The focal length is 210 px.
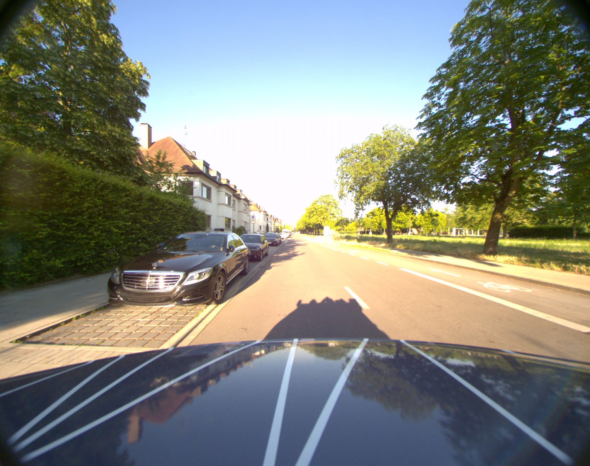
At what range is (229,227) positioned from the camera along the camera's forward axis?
27441 mm

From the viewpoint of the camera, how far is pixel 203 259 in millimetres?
4885

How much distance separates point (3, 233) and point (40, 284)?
1405mm

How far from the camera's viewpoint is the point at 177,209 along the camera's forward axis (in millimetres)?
10332

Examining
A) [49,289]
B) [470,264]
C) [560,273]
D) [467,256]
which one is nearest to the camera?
[49,289]

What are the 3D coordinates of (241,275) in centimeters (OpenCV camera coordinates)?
(-181, 134, 688)

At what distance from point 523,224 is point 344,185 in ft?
129

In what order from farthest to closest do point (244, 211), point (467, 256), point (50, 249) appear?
point (244, 211), point (467, 256), point (50, 249)

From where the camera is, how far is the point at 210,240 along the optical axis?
18.7 ft

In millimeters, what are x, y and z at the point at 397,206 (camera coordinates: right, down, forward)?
(8926, -2563, 18276)

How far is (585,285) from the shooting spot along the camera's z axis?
5273 mm

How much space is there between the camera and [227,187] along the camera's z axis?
81.1 feet

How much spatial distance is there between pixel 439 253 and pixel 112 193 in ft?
50.6

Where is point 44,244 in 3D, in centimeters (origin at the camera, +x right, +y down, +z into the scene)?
(-587, 21, 484)

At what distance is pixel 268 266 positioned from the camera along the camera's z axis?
10.2 meters

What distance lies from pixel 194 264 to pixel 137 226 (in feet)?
16.9

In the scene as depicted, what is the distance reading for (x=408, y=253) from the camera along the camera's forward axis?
13272 millimetres

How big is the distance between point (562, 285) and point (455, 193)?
5485mm

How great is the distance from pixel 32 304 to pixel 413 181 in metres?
20.3

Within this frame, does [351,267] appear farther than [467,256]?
No

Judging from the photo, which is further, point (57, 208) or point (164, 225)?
point (164, 225)

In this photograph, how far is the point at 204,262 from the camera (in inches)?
177

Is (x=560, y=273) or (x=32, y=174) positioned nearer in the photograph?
(x=32, y=174)
